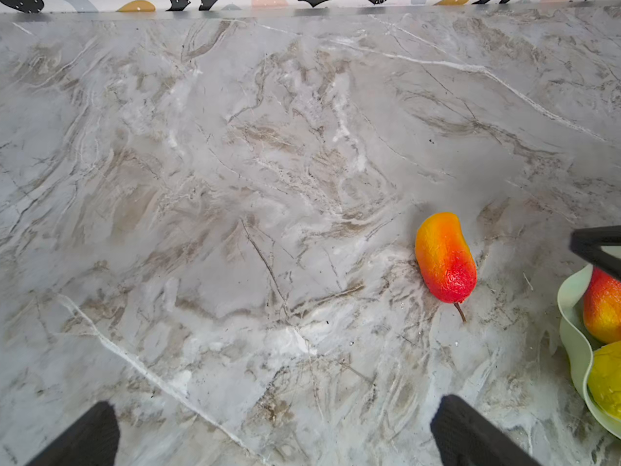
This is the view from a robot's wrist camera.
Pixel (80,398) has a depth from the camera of 247 mm.
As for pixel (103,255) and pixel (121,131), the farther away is pixel (121,131).
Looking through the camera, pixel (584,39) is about 553 mm away.
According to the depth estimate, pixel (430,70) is 468 mm from the camera.
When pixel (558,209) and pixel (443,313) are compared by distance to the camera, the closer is pixel (443,313).
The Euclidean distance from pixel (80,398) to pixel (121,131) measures 251 mm.
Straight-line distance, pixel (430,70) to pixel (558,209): 227 mm.
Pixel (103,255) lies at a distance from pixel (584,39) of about 733 mm.
